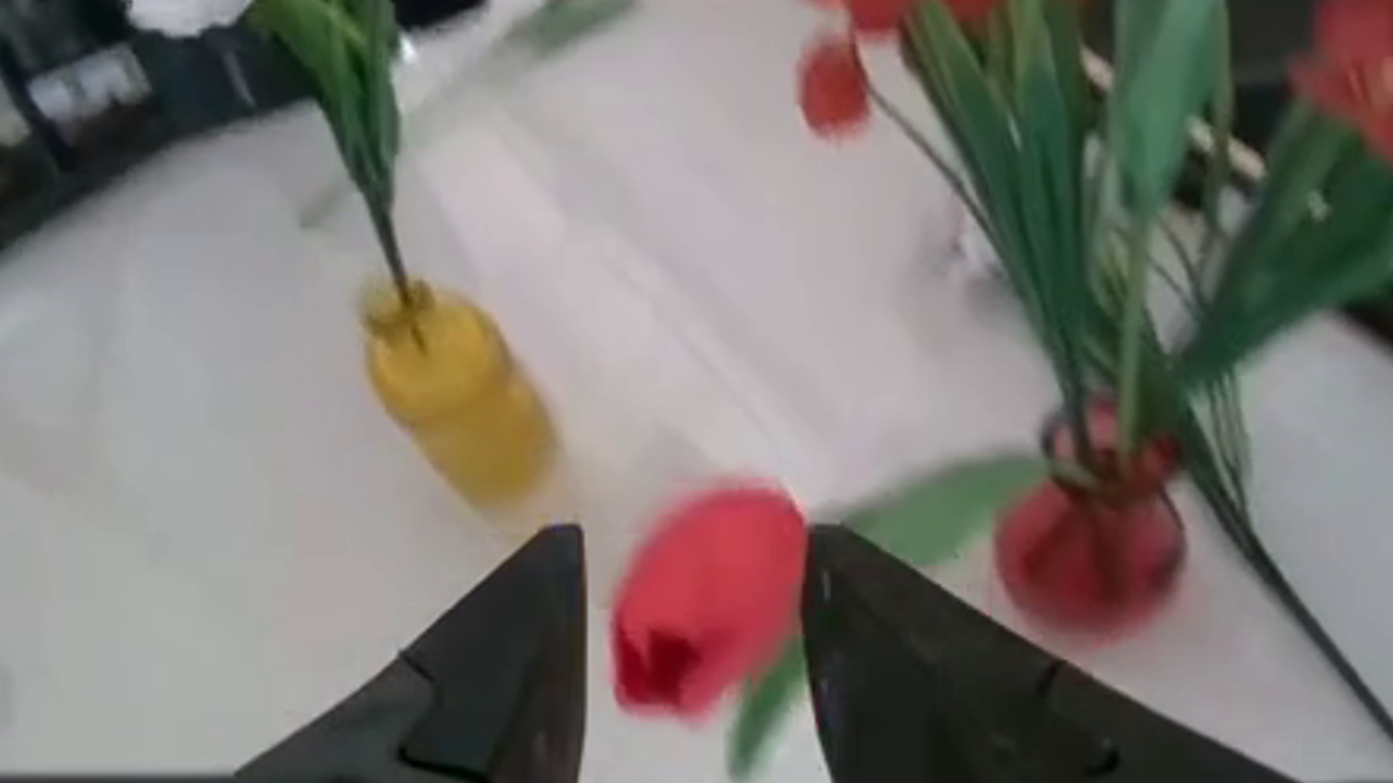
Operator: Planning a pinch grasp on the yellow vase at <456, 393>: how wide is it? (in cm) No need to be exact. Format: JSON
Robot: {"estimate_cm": 6}
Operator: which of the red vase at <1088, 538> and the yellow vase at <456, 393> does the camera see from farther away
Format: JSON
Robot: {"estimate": "yellow vase"}
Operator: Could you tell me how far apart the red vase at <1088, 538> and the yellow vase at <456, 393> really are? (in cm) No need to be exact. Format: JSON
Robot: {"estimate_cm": 26}
